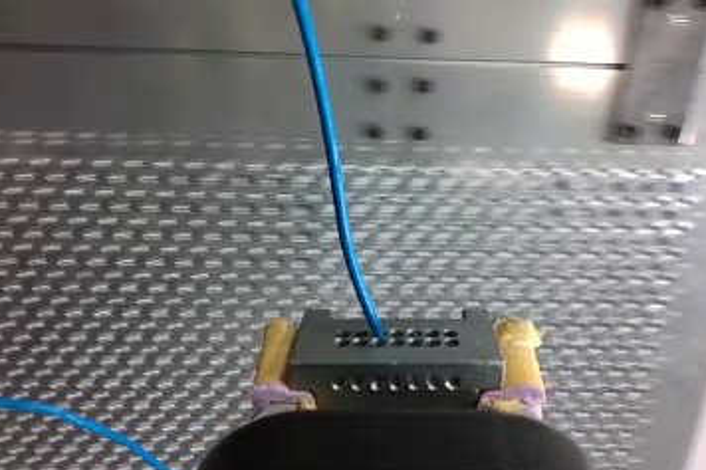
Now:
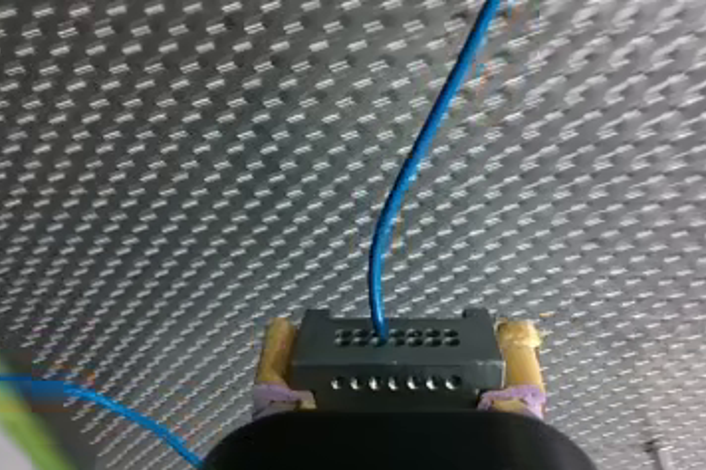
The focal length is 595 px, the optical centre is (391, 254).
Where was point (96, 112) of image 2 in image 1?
out of view
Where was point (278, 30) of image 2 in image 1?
[61, 343]
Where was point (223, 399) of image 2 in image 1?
out of view
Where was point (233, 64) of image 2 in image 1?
[26, 363]
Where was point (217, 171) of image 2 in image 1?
[10, 434]
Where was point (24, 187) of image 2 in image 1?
out of view
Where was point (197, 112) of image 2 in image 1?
out of view
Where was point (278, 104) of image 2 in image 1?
[60, 389]
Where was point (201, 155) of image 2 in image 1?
out of view
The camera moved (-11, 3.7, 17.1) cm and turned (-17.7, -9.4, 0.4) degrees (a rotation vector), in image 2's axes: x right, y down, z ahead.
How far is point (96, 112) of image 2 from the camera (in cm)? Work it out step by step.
In image 1: out of view, so can't triangulate
Depth ~ 34.1 cm
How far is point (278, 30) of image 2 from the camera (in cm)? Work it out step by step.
In image 1: (61, 343)
Lens distortion: small
Without the rotation = (61, 343) rotated by (17.7, 9.4, -0.4) degrees = (179, 159)
Shift in y = 159 - 30 = 129 px
Pixels from centre = 159 - 254 = -95 px
Depth = (focal length * move down - pixels from centre * move ahead) / shift = (595 * 3.7 - (-95) * 17.1) / 129 = (2201.5 - (-1624.5)) / 129 = 3826 / 129 = 29.7 cm
